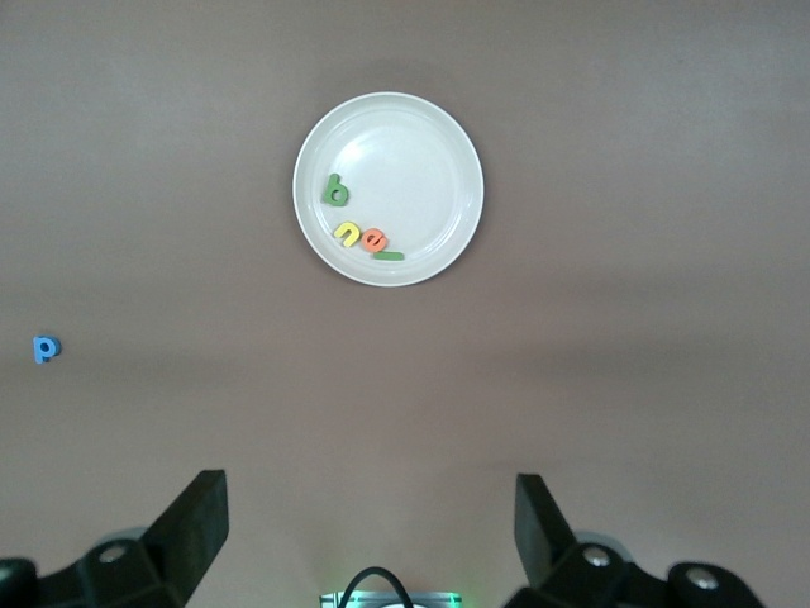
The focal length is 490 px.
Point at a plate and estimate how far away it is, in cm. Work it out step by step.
Pixel: (403, 158)
Edge pixels: (387, 93), (387, 285)
Span in pixels = 285 − 93 = 192 px
Actual span ≈ 19.8 cm
Depth = focal length × actual span / span in pixels = 490 × 19.8 / 192 = 50.5 cm
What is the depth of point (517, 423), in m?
0.604
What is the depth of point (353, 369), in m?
0.587
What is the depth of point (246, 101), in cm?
50.9
